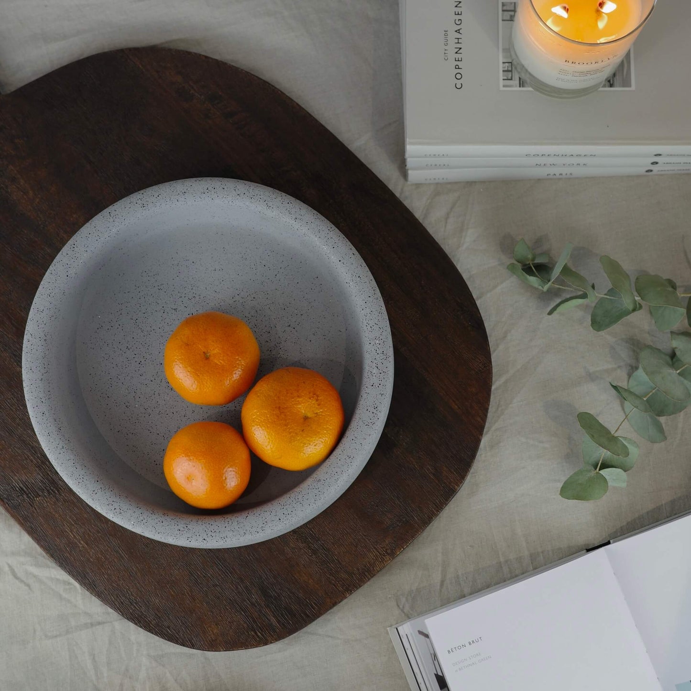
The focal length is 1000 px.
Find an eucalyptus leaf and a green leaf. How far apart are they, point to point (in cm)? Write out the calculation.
Eucalyptus leaf: pixel (602, 434), depth: about 69.2 cm
Green leaf: pixel (619, 280), depth: about 67.1 cm
Difference across the image: about 10.6 cm
Depth difference = 69.2 - 67.1 = 2.1 cm
Total distance = sqrt(difference across the image^2 + depth difference^2) = sqrt(10.6^2 + 2.1^2) = 10.8 cm
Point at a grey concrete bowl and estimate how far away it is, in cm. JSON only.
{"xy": [144, 308], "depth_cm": 67.9}
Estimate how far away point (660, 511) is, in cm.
73.2
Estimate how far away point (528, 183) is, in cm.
74.6
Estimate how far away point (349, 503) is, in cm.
68.9
